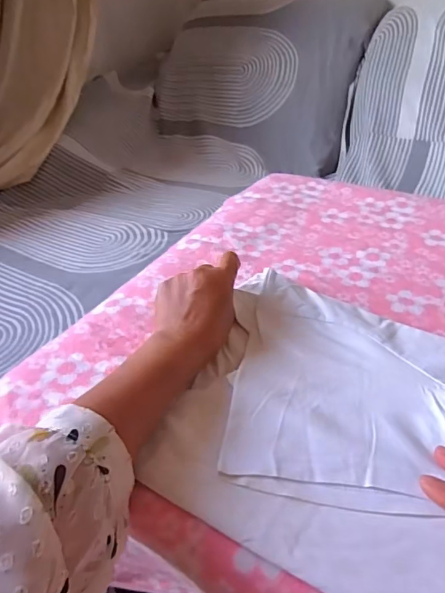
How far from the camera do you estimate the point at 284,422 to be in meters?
0.377

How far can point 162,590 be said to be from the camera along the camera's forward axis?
515 mm

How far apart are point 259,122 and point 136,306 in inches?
49.64

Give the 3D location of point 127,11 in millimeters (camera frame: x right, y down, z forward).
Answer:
(-400, -1199, 1977)

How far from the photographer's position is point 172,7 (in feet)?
6.825

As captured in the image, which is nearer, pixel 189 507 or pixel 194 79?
pixel 189 507

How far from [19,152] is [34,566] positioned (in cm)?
149.4

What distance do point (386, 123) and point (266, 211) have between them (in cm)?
95.9

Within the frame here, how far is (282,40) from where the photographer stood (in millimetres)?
1646

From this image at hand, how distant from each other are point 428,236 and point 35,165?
128.5cm

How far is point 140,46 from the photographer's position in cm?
205.9

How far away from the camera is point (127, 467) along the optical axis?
316mm

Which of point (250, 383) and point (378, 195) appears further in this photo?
point (378, 195)

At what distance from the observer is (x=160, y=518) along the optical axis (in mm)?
335

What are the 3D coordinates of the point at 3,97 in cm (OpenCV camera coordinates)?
(-68.5, -62.3, 147.6)

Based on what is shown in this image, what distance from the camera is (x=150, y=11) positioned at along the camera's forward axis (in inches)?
80.25

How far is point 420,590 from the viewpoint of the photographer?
27.5 cm

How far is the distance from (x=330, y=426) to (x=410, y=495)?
7.5 centimetres

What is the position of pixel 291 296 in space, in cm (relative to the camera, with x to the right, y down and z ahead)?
(7.6, 0.0, 50.9)

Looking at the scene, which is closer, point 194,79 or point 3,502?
point 3,502

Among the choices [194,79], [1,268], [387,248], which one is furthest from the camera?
[194,79]

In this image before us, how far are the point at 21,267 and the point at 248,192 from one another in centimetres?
65.2

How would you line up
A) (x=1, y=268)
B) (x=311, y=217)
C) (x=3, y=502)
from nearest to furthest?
(x=3, y=502) < (x=311, y=217) < (x=1, y=268)
